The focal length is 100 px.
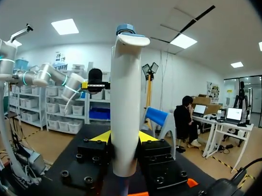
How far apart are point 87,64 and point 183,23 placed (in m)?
2.659

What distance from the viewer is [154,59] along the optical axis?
2916 mm

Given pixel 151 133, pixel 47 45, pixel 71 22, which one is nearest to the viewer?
pixel 151 133

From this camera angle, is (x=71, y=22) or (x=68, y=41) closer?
(x=71, y=22)

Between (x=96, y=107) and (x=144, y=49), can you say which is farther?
(x=144, y=49)

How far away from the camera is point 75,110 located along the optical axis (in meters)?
2.075

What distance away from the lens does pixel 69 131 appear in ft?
6.488

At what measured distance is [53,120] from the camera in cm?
196.6

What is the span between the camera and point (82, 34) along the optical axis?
2.036 metres

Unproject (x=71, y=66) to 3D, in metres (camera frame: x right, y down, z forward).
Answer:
(-1.731, -0.912, 2.426)

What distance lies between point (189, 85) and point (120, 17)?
3120 mm

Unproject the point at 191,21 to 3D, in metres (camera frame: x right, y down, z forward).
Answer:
(1.243, -1.489, 1.277)

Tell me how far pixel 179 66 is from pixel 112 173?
3598 mm

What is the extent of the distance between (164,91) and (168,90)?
0.452 ft

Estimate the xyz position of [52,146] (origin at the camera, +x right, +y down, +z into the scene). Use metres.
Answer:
(-1.533, 0.981, 1.356)

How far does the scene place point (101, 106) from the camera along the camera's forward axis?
266.0 cm

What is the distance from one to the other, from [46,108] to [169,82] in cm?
365.6

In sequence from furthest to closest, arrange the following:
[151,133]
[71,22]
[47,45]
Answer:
[47,45]
[71,22]
[151,133]

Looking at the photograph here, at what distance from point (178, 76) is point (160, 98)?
1.053 metres

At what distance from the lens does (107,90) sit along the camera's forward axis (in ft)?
7.128

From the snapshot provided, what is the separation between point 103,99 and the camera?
2.209 metres

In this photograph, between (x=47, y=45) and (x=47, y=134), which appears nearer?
(x=47, y=134)

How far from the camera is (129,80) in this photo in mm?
79
